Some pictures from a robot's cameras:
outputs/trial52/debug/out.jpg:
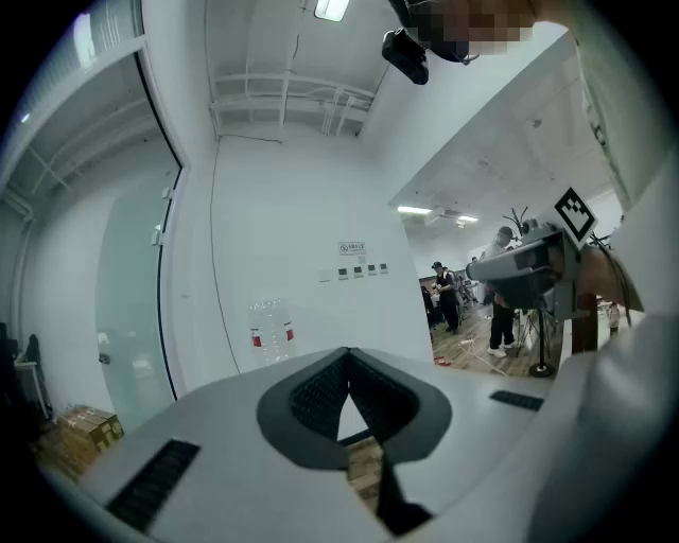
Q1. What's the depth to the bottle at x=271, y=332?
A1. approximately 82 cm

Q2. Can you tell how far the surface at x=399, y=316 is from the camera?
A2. approximately 140 cm

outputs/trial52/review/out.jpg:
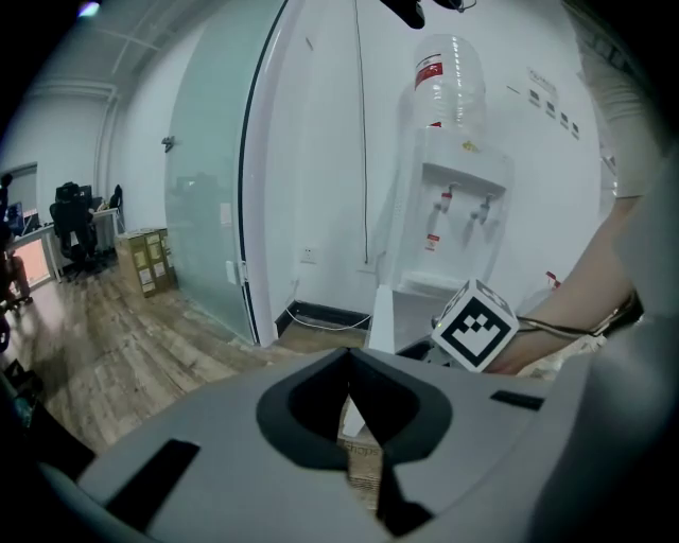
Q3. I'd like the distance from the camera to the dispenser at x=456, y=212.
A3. approximately 36 cm

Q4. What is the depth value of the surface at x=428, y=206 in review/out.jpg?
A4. approximately 37 cm

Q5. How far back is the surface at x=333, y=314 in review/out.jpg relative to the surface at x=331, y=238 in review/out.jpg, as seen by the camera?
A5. approximately 14 cm

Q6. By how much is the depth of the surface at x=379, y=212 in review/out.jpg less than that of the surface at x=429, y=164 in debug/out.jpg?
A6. 50 cm

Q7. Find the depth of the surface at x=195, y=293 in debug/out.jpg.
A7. approximately 88 cm

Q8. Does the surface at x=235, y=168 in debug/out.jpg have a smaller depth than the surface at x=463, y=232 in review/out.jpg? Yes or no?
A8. no

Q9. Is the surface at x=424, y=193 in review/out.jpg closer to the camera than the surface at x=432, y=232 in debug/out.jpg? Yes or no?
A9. yes

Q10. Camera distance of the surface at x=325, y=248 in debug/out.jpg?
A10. approximately 131 cm

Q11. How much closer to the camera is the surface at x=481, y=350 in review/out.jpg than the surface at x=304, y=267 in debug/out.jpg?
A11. 109 cm

